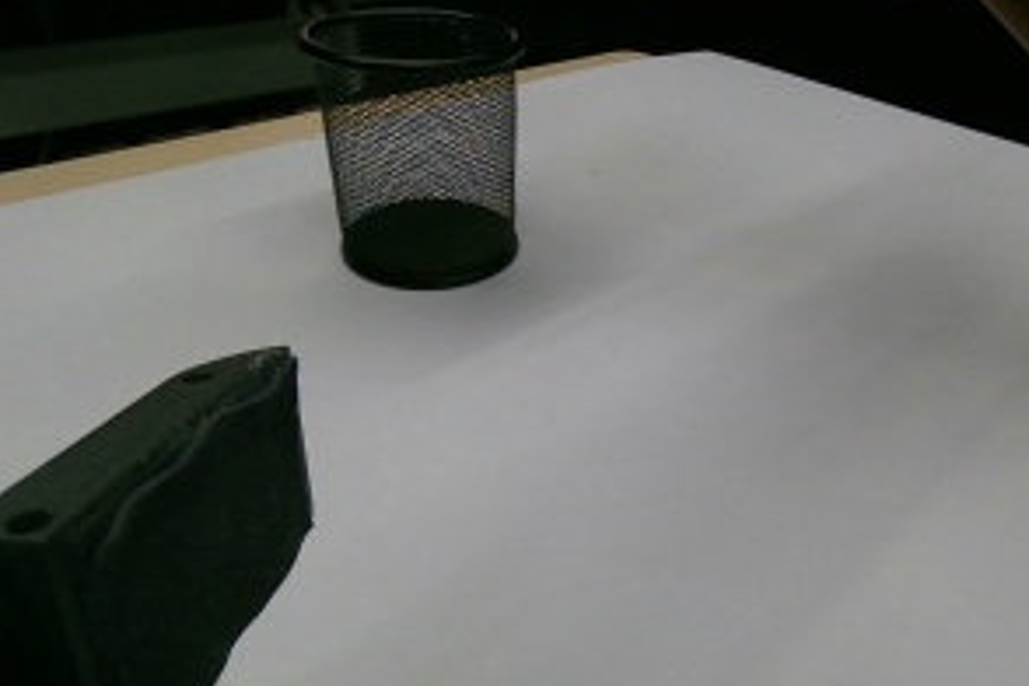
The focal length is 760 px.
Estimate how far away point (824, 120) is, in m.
0.575
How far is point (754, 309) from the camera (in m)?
0.346
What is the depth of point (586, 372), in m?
0.298
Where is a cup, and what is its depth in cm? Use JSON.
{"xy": [411, 64], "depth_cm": 27.4}
